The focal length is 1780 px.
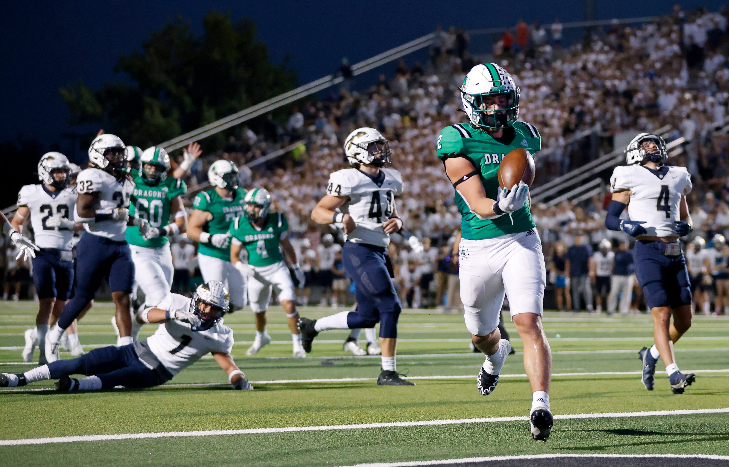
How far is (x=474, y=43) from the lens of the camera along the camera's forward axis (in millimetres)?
57250

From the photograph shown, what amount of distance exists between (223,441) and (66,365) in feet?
12.4

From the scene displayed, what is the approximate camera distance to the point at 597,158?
4209 centimetres

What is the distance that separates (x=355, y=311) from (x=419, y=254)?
2741 centimetres

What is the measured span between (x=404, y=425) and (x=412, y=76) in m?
47.7

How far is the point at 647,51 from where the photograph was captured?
49500 mm

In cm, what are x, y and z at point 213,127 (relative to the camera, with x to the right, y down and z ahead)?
(-542, -380, 6419)

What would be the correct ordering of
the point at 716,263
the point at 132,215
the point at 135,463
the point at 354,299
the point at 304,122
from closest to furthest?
the point at 135,463, the point at 132,215, the point at 716,263, the point at 354,299, the point at 304,122

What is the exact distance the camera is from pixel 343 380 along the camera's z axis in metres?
14.7

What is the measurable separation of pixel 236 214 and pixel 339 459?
12314 mm

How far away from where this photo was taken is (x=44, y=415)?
10.3 meters

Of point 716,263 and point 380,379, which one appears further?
point 716,263

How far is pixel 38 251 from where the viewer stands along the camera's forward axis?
54.0ft

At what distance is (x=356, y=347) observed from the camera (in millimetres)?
19406

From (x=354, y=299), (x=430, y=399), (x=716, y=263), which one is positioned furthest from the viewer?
(x=354, y=299)

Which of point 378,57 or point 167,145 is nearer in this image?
point 167,145

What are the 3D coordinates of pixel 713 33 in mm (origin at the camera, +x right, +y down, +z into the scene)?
(9317, -5341, 47594)

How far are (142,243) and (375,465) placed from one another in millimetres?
10201

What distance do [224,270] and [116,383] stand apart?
281 inches

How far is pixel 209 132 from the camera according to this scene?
5659cm

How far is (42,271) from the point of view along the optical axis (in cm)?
1677

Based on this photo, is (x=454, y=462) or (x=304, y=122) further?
(x=304, y=122)

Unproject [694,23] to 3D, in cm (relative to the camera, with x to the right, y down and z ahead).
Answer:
(889, -567, 4809)
